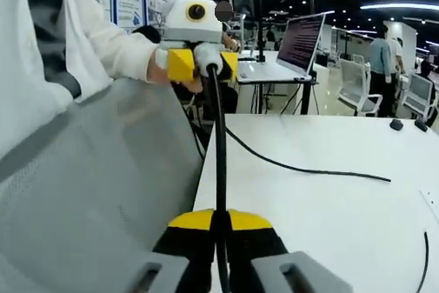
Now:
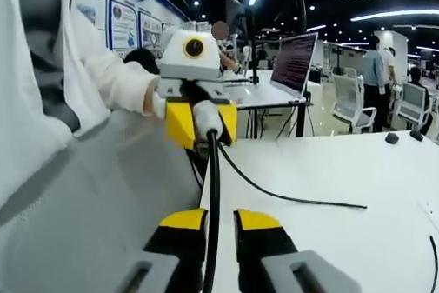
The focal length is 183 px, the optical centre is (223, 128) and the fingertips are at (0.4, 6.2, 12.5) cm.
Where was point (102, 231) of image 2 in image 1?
[100, 199]
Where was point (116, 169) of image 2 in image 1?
[116, 136]
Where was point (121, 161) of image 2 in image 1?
[122, 128]
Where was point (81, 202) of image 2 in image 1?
[79, 166]
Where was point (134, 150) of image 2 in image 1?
[136, 119]
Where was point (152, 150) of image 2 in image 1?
[155, 121]
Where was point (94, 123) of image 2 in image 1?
[95, 90]
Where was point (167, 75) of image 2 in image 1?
[170, 37]
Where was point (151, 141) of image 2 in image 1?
[154, 110]
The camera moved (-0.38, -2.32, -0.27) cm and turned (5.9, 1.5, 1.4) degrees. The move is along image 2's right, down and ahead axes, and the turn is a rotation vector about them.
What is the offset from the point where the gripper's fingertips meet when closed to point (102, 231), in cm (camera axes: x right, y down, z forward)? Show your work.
In image 1: (100, 199)
Lens distortion: too large to triangulate
Depth by eye ≈ 16.6 cm
Right of the camera ≈ -15.4 cm
Down from the camera ≈ 13.0 cm
Offset = (right, down, depth) - fingertips = (-15.4, 13.0, 16.6) - (0.4, 6.2, 12.5) = (-15.8, 6.8, 4.1) cm
Between the fingers? no
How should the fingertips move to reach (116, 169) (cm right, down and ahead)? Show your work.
In image 1: (116, 136)
Lens distortion: too large to triangulate
Depth by eye ≈ 23.8 cm
Right of the camera ≈ -16.3 cm
Down from the camera ≈ 6.2 cm
Offset = (right, down, depth) - fingertips = (-16.3, 6.2, 23.8) - (0.4, 6.2, 12.5) = (-16.7, 0.0, 11.3) cm
Between the fingers? no
